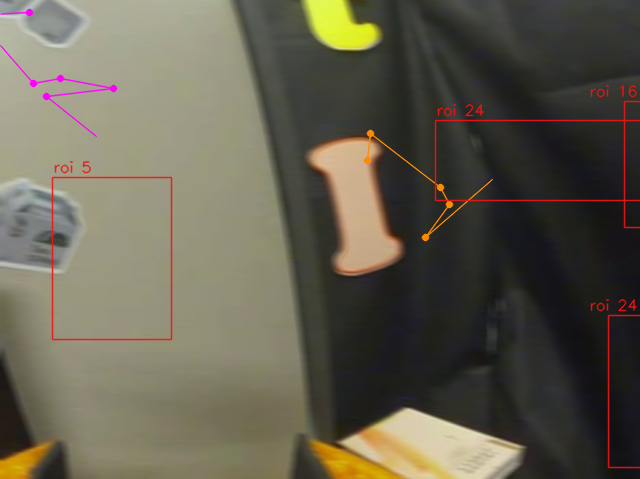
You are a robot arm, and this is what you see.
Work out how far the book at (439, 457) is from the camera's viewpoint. 0.625m
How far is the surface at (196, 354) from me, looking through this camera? 0.277m
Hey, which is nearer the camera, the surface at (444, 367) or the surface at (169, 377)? The surface at (169, 377)
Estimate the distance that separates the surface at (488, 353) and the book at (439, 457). 0.448m
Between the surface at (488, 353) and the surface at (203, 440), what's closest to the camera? The surface at (203, 440)
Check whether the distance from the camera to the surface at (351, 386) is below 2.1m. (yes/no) Yes
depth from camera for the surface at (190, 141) 0.270m
